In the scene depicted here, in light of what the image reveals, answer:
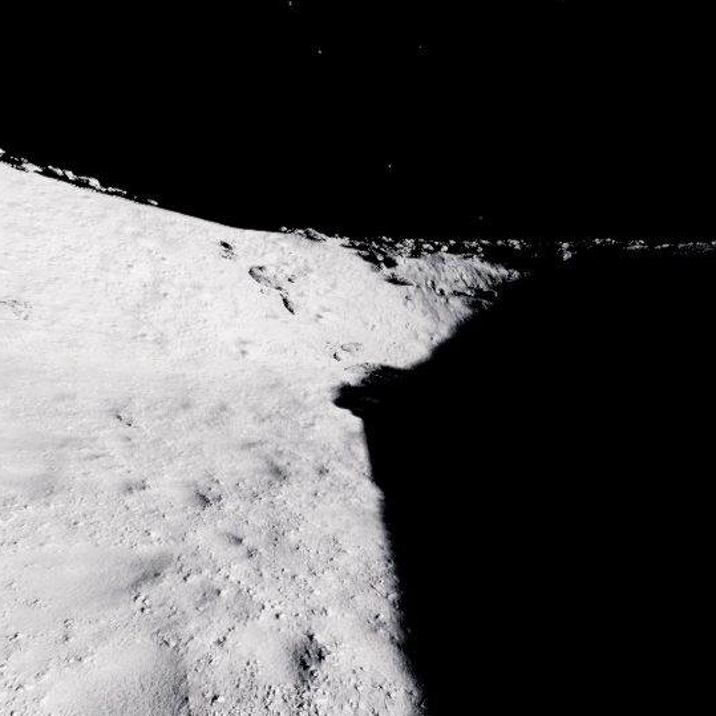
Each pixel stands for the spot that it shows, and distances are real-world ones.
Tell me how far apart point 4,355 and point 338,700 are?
11.3 m

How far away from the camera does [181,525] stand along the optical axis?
573 cm

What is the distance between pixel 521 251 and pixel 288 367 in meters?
34.1

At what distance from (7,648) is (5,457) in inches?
168

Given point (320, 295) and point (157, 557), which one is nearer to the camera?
point (157, 557)

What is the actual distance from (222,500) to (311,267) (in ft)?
93.3

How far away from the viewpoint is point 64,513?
205 inches

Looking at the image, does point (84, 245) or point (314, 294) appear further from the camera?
point (314, 294)

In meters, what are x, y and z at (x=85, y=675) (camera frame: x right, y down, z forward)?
(-2.04, 2.37, 2.96)

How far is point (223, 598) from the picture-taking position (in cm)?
429

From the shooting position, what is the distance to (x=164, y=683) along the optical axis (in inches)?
120

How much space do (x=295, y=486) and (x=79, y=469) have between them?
3.76 m

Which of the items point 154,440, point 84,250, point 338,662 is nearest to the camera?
point 338,662

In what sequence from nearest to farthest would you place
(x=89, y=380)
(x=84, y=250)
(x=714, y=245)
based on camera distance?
(x=89, y=380) → (x=84, y=250) → (x=714, y=245)

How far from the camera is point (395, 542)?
21.5ft

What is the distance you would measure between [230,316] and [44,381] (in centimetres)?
1268

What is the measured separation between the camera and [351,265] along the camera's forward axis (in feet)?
120

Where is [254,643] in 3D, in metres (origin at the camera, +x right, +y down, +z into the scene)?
(-0.95, 2.60, 3.71)

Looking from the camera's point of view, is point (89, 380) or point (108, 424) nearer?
point (108, 424)

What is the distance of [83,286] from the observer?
17.3m

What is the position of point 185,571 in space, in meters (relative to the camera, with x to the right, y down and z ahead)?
(-1.97, 2.43, 4.63)

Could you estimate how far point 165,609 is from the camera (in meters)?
3.91

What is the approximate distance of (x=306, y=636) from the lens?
397 centimetres
